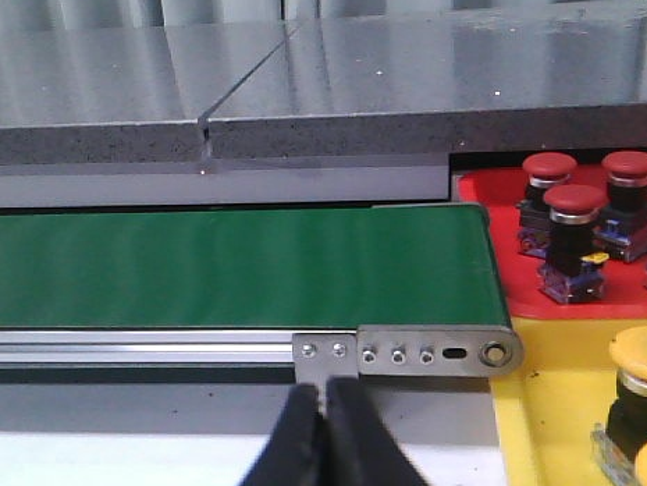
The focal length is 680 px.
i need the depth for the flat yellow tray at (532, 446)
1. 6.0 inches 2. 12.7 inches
2.
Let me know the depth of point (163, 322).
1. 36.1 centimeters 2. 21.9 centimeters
1.
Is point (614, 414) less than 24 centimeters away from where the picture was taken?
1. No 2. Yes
1.
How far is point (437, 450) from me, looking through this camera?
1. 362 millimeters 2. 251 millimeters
1.
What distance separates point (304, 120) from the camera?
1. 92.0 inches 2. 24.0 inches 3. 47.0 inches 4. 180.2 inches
2.
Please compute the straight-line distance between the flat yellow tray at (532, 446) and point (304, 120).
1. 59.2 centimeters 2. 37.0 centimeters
2.
